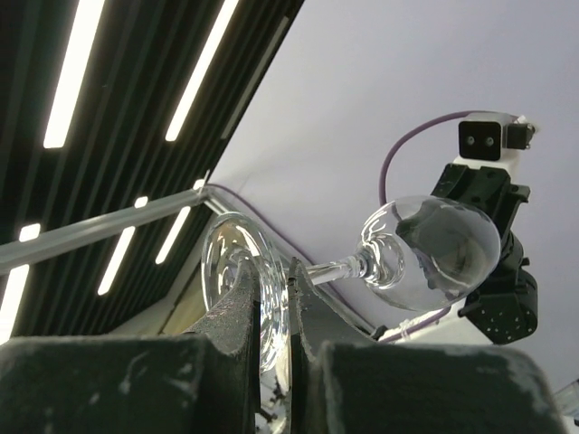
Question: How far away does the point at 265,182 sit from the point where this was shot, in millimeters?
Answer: I'd estimate 881 millimeters.

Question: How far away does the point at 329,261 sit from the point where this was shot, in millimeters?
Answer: I'd estimate 867 millimeters.

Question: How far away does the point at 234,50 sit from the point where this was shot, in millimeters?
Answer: I'd estimate 2558 millimeters.

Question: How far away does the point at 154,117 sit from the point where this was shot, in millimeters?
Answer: I'd estimate 2317 millimeters.

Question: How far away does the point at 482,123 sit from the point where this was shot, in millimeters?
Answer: I'd estimate 334 millimeters.

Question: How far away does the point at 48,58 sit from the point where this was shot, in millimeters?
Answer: I'd estimate 1497 millimeters.

